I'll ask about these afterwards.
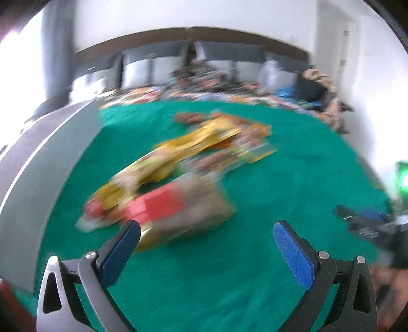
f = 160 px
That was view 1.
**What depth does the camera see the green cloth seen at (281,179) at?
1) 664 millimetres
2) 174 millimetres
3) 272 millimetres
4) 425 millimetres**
3) 272 millimetres

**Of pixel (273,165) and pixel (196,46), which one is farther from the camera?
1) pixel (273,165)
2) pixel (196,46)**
2) pixel (196,46)

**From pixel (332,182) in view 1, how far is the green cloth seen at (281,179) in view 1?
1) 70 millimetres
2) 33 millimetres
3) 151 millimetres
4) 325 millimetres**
3) 151 millimetres

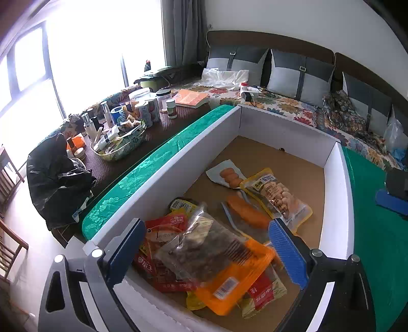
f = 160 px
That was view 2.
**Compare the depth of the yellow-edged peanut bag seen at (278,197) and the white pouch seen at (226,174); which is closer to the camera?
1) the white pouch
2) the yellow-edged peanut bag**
2) the yellow-edged peanut bag

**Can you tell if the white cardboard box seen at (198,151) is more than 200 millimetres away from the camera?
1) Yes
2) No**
1) Yes

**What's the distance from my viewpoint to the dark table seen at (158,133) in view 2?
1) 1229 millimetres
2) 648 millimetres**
2) 648 millimetres

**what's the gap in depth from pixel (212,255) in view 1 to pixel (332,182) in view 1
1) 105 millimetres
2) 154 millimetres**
1) 105 millimetres

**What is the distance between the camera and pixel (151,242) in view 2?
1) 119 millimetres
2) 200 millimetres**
2) 200 millimetres

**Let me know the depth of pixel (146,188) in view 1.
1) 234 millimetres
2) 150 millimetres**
1) 234 millimetres

